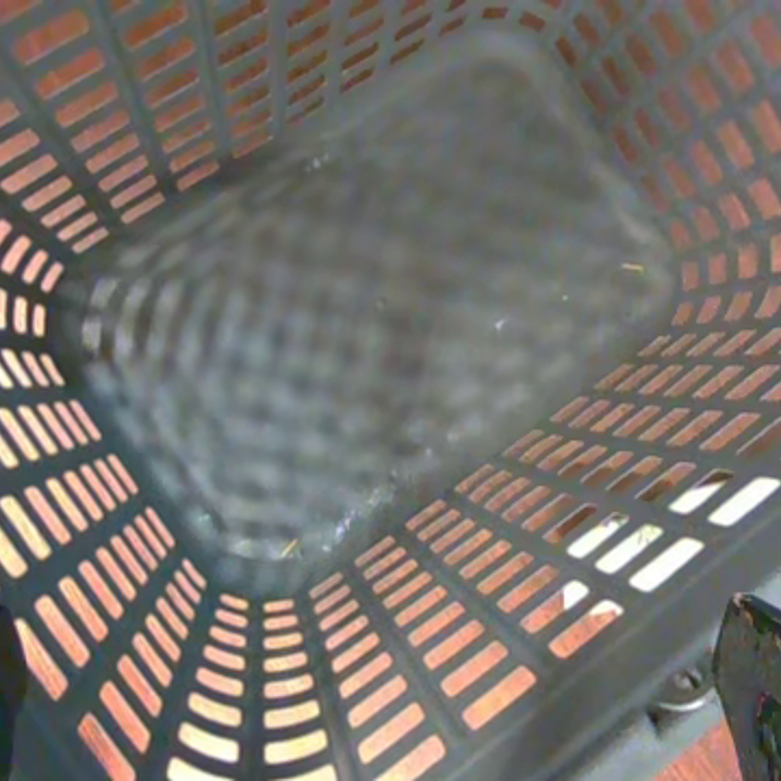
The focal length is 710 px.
To be level with the grey basket at (x=395, y=372), the gripper must still advance 33.0 centimeters.
For alignment with the grey basket at (x=395, y=372), the direction of travel is right.
